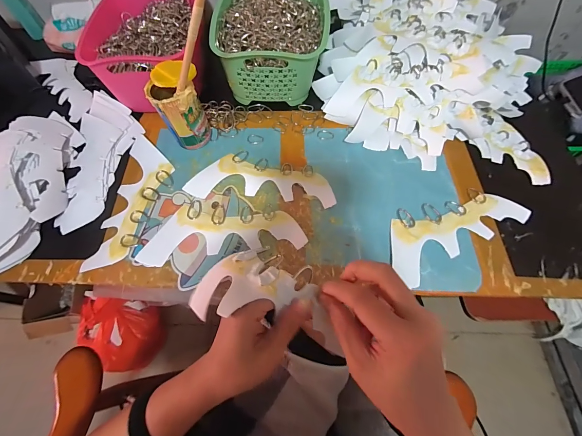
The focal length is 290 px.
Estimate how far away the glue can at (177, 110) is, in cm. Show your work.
Edge pixels: (167, 60), (189, 149)
True size: about 15.0 cm
Apparent size = sqrt((189 - 167)^2 + (149 - 60)^2) = 92 px
Distance from the camera = focal length * true size / apparent size = 290 * 15.0 / 92 = 47.3 cm
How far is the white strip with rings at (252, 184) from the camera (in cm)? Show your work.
Edge pixels: (184, 185), (335, 197)
True size: about 24.5 cm
Apparent size = sqrt((335 - 184)^2 + (197 - 185)^2) = 151 px
Distance from the camera = focal length * true size / apparent size = 290 * 24.5 / 151 = 47.1 cm
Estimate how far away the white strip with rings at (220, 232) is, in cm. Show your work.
Edge pixels: (134, 258), (306, 236)
True size: about 25.8 cm
Apparent size = sqrt((306 - 134)^2 + (258 - 236)^2) = 173 px
Distance from the camera = focal length * true size / apparent size = 290 * 25.8 / 173 = 43.2 cm
